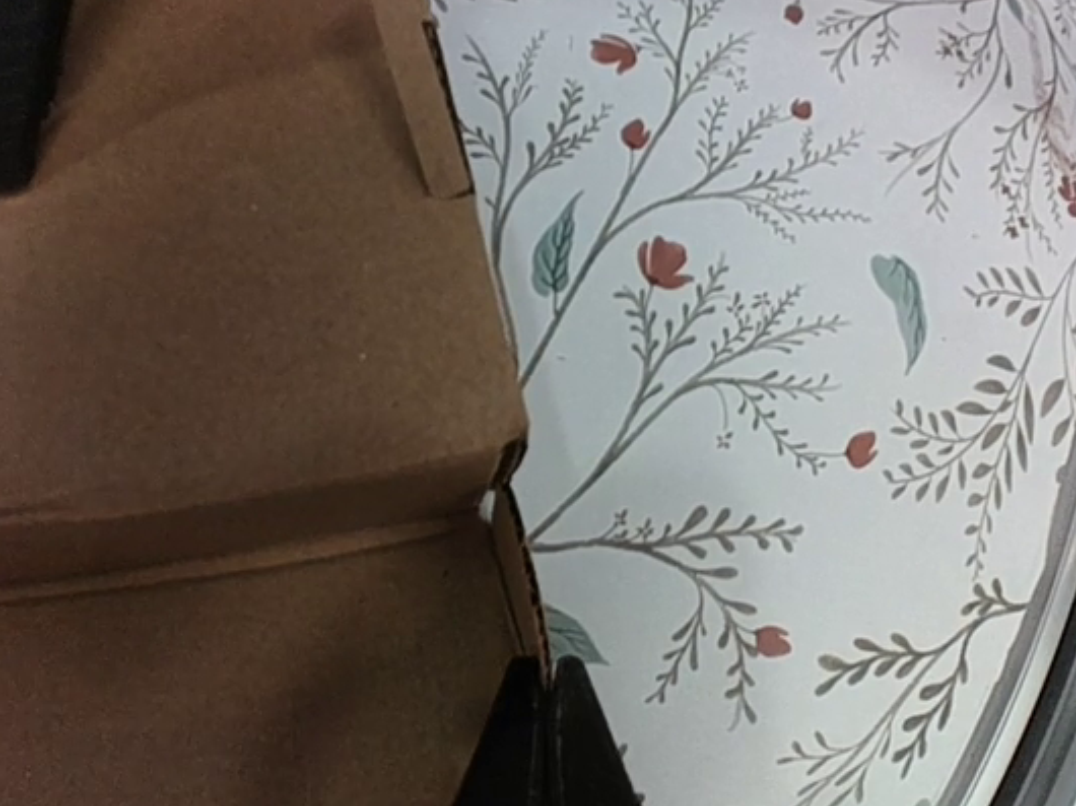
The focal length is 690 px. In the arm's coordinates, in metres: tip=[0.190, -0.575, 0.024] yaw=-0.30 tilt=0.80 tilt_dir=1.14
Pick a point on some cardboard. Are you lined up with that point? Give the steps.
Cardboard: pixel (214, 415)
Spot straight below the gripper: (531, 672)
Gap right in the picture ≈ -0.043 m
Gap up in the picture ≈ 0.033 m
Picture right, in the arm's axes = (cos(yaw), sin(yaw)) = (cos(-0.30), sin(-0.30)) = (0.955, -0.296)
Picture up, in the arm's axes = (-sin(yaw), cos(yaw)) = (0.296, 0.955)
Move = gap right × picture right + gap up × picture up = -0.043 × (0.955, -0.296) + 0.033 × (0.296, 0.955) = (-0.031, 0.044) m
Target = tip + move = (0.190, -0.575) + (-0.031, 0.044) = (0.159, -0.531) m
Length of the move = √((-0.031)² + 0.044²) = 0.054 m
Lined up (within 0.02 m)? 0.054 ≥ 0.02, so no
